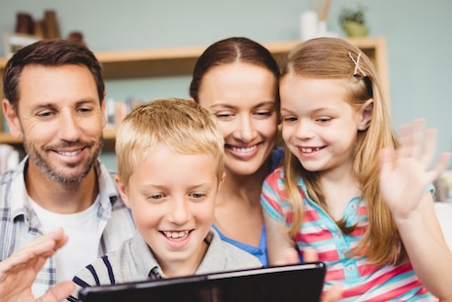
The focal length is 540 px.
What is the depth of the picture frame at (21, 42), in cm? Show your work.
Endpoints: (5, 57), (39, 37)
Real size ≈ 25.2 cm
Apparent size = √((39 - 5)² + (57 - 37)²) = 39 px
Distance from the camera = focal length · real size / apparent size = 540 · 25.2 / 39 = 348.9 cm
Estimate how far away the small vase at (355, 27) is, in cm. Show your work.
Endpoints: (342, 27), (368, 32)
Real size ≈ 16.4 cm
Apparent size = √((368 - 342)² + (32 - 27)²) = 26 px
Distance from the camera = focal length · real size / apparent size = 540 · 16.4 / 26 = 340.6 cm
